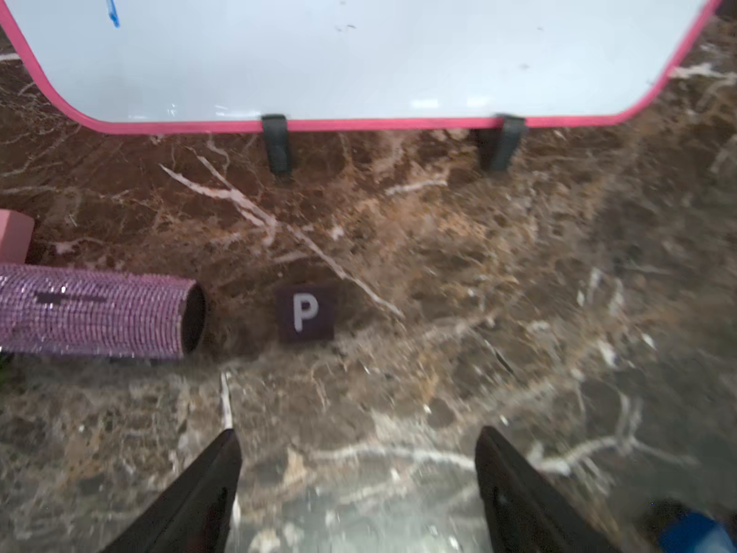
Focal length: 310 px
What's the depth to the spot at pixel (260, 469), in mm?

The spot at pixel (260, 469) sits about 164 millimetres away.

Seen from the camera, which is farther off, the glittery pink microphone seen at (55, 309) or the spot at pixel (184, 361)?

The spot at pixel (184, 361), it's more distant.

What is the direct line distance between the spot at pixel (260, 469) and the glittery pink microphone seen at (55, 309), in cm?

About 11.9 centimetres apart.

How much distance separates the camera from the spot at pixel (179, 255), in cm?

Maybe 17.6 centimetres.

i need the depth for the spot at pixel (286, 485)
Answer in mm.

Its depth is about 164 millimetres.

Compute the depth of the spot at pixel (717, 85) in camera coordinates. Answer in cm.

Somewhere near 24.9 centimetres.

